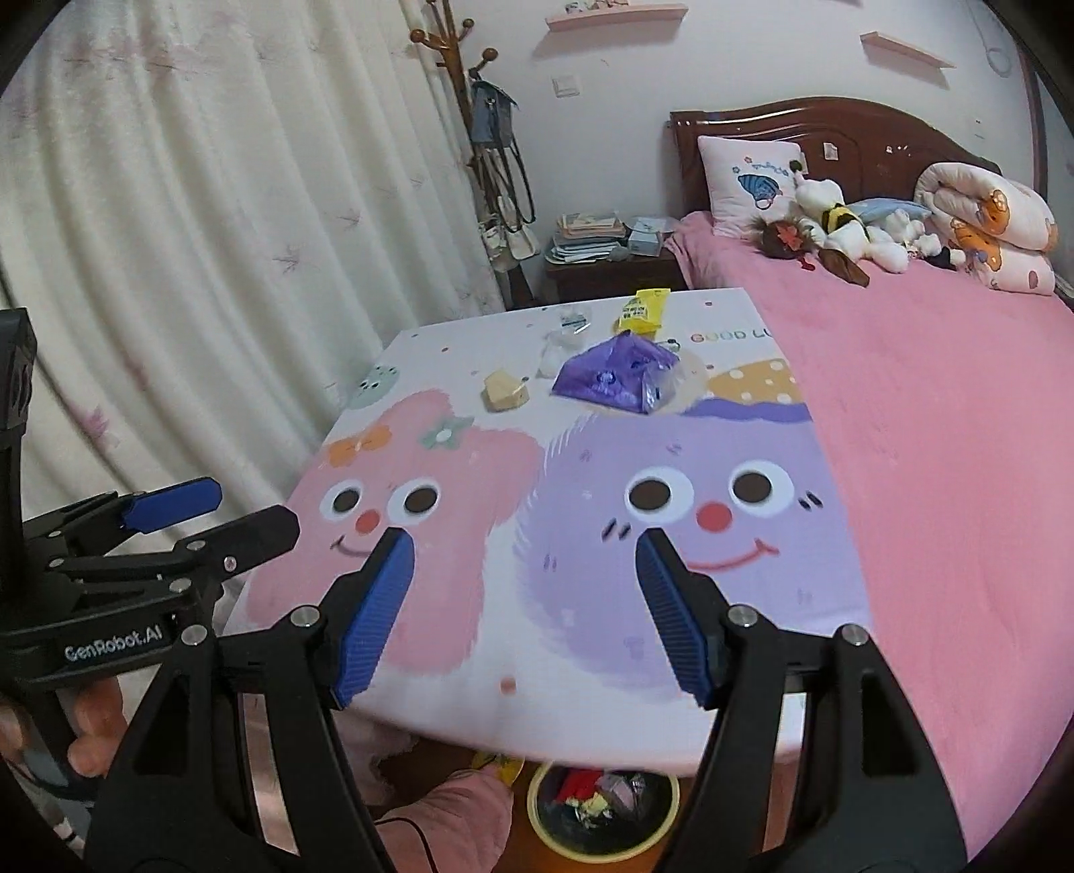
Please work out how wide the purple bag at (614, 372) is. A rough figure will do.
13 cm.
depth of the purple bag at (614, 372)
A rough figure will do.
50 cm.
